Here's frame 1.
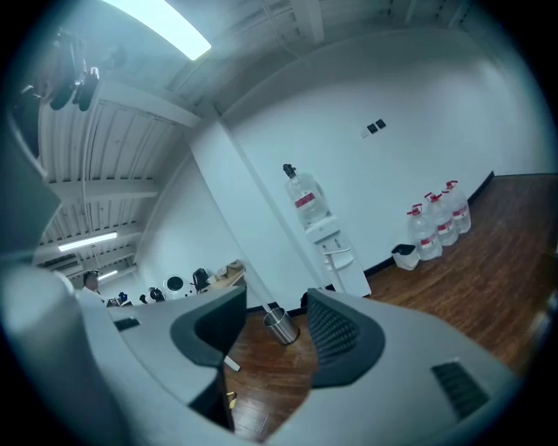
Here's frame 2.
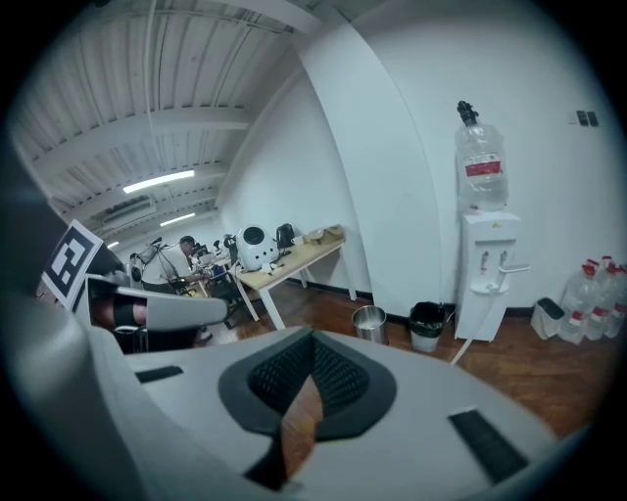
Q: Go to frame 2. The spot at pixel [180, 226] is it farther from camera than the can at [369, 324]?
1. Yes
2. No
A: 1.
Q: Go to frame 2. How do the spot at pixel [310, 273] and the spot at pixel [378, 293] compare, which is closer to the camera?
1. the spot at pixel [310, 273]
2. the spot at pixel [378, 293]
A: 2.
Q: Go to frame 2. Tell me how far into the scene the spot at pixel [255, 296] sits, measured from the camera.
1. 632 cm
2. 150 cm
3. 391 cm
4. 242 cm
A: 4.
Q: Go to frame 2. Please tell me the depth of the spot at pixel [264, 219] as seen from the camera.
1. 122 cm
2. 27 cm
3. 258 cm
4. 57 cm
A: 3.
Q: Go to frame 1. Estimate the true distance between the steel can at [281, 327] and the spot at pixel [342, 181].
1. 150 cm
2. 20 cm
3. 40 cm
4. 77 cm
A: 1.
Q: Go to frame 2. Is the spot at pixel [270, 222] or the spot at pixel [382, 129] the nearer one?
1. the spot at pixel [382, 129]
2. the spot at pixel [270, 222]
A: 1.
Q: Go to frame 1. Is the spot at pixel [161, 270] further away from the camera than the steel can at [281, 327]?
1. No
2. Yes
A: 2.
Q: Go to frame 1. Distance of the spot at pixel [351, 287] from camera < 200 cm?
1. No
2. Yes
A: 2.
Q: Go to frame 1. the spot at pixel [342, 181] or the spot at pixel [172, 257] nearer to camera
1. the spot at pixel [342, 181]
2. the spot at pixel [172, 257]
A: 1.
